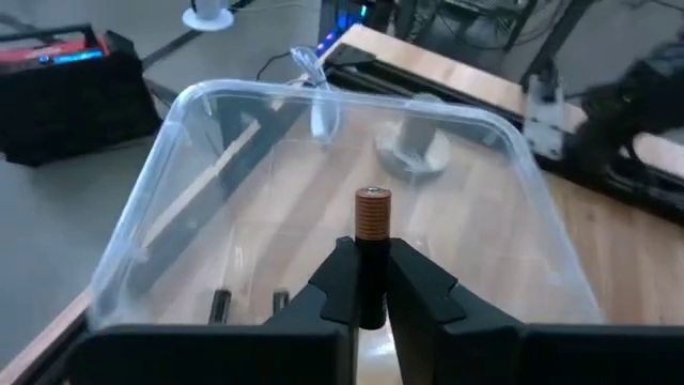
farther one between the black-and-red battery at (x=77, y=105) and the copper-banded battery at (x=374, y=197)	The black-and-red battery
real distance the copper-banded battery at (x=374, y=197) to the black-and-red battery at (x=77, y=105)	159.1 cm
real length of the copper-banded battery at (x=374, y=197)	1.5 cm
